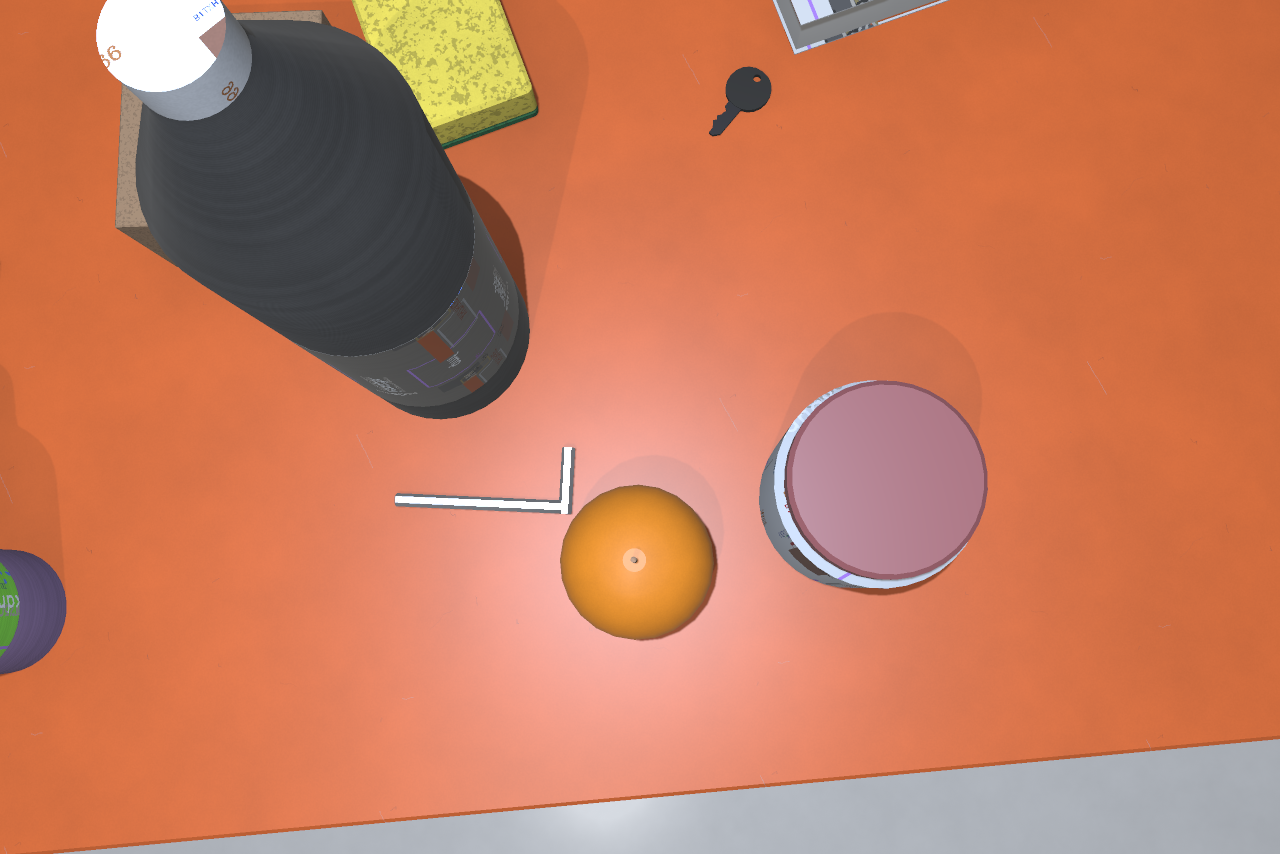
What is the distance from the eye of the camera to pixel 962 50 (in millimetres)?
576

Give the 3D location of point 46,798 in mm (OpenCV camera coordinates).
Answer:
(-284, 178, 539)

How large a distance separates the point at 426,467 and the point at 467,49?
0.678 feet

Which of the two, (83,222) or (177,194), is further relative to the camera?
(83,222)

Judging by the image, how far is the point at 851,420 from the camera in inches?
17.32

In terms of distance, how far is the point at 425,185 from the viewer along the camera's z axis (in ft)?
1.094

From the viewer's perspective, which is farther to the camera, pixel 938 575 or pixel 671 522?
pixel 938 575

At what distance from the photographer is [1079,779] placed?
4.061ft

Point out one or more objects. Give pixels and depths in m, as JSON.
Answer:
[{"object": "hex key", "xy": [502, 502], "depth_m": 0.546}, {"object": "bottle", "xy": [316, 200], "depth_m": 0.305}]

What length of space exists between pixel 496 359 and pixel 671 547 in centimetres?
11.6

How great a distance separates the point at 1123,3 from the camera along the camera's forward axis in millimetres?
577

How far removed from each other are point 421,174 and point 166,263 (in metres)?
0.302

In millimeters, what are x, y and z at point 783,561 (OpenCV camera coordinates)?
(69, 65, 543)

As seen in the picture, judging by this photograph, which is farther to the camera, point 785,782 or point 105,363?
point 105,363

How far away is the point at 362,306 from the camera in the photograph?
0.351 metres

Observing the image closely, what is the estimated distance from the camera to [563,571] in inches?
19.78

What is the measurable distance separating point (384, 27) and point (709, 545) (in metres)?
0.300

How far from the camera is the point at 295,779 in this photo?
0.536 metres
